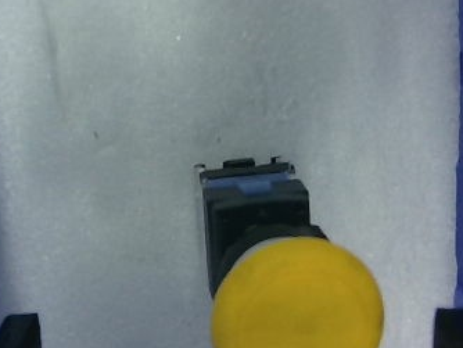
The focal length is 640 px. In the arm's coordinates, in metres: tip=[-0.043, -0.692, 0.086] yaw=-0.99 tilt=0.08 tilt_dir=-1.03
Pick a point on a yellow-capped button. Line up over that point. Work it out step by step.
Yellow-capped button: pixel (297, 322)
Where the gripper would land: (232, 328)
Error right in the image: about 0.010 m
Error up in the image: about 0.012 m
Image right, in the arm's axes = (cos(yaw), sin(yaw)) = (cos(-0.99), sin(-0.99)) = (0.549, -0.836)
Image up, in the arm's axes = (-sin(yaw), cos(yaw)) = (0.836, 0.549)
Move = error right * image right + error up * image up = 0.010 * (0.549, -0.836) + 0.012 * (0.836, 0.549) = (0.016, -0.002) m
Goal = tip + move = (-0.043, -0.692) + (0.016, -0.002) = (-0.027, -0.694) m
Distance to move = sqrt(0.016^2 + (-0.002)^2) = 0.016 m
Lined up to begin with (within 0.02 m)? 0.016 < 0.02, so yes
